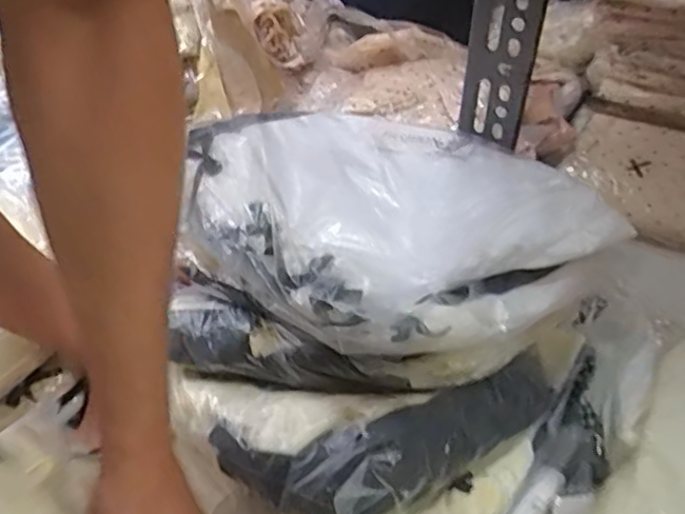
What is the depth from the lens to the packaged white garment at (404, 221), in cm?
52.9
